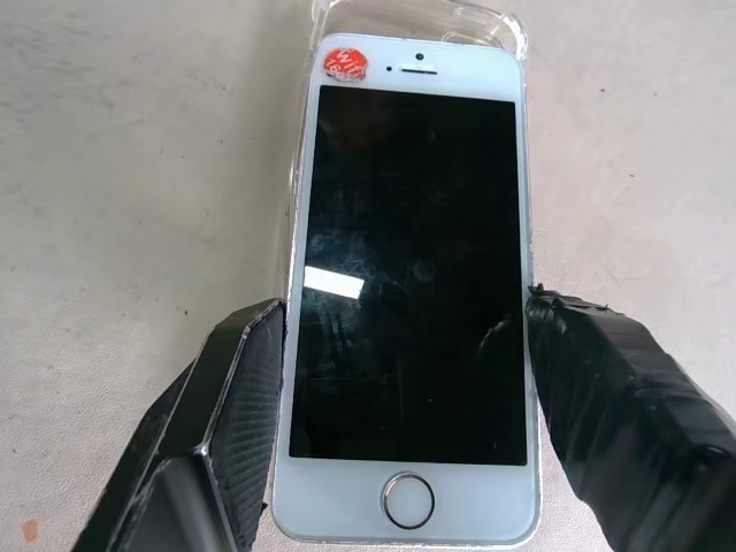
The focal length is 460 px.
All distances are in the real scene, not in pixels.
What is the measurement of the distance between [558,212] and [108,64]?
131 mm

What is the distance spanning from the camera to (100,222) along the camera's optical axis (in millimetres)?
111

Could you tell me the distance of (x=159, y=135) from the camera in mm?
117

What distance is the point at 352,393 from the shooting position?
9.8 cm

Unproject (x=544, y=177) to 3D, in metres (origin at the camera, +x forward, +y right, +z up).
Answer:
(0.136, 0.055, 0.030)

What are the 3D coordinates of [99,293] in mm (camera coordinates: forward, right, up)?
(108, -63, -4)

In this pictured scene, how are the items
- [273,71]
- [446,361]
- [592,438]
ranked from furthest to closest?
1. [273,71]
2. [446,361]
3. [592,438]

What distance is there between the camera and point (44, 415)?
3.99 inches

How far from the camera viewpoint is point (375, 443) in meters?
0.096

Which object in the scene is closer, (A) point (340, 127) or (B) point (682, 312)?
(A) point (340, 127)

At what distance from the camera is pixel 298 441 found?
0.312 ft

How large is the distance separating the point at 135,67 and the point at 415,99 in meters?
0.074

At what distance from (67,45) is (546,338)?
13.6cm

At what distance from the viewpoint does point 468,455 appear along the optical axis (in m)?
0.096

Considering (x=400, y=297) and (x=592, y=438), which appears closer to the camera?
(x=592, y=438)

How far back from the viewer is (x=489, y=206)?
0.358ft

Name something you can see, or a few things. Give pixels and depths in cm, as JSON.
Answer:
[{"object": "white smartphone", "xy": [412, 286], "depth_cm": 10.4}]
